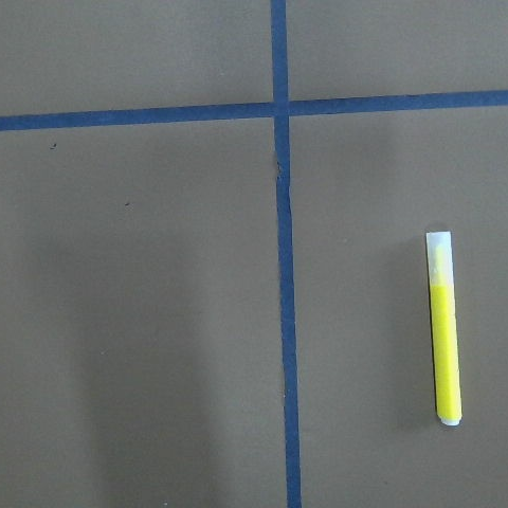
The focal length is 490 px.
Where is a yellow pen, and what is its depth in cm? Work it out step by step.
Pixel: (439, 249)
Endpoints: (438, 232), (450, 425)
Size in pixels = sqrt((450 - 438)**2 + (425 - 232)**2) = 193 px
Real size ~ 13.3 cm
Depth = focal length * real size / size in pixels = 490 * 13.3 / 193 = 33.8 cm
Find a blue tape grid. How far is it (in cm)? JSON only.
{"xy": [279, 110], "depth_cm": 33.5}
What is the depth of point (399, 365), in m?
0.343
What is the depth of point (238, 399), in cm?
34.8
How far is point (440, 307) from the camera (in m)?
0.333
